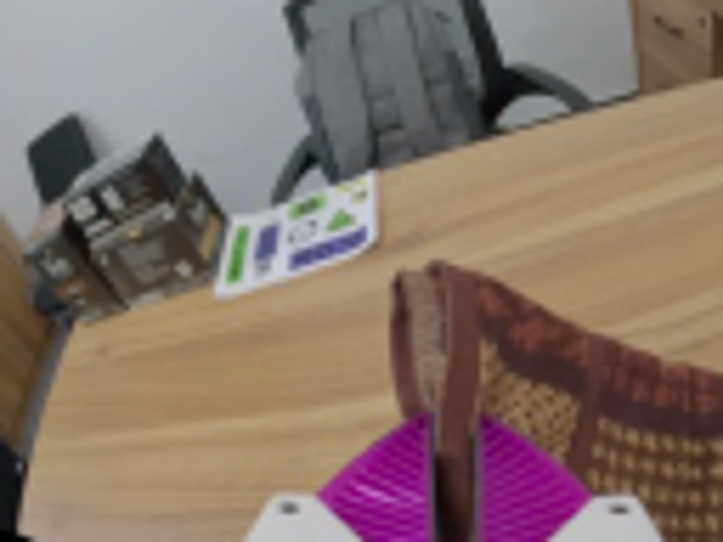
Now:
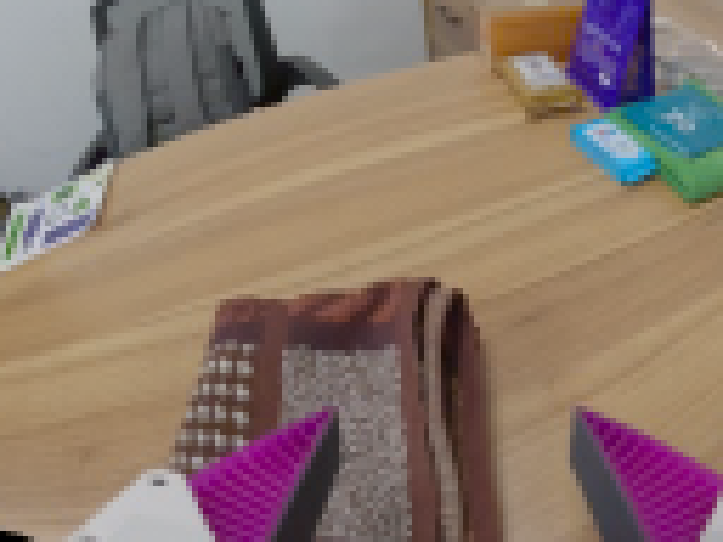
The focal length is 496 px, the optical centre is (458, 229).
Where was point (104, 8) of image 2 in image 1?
[299, 8]
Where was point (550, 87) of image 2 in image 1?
out of view
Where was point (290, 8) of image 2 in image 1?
[486, 15]
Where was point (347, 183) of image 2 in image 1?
[694, 208]
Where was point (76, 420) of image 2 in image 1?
hidden
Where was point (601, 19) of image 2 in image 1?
out of view
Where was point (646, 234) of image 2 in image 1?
out of view
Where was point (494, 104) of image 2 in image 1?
out of view
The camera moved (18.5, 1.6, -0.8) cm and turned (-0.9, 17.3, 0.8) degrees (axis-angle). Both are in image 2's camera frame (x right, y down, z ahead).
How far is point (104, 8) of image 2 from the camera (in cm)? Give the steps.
Match in image 1: (299, 8)
Lens distortion: too large to triangulate
Estimated depth ≈ 81.5 cm
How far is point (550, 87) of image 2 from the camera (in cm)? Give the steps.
Match in image 1: out of view, so can't triangulate
Estimated depth ≈ 51.3 cm
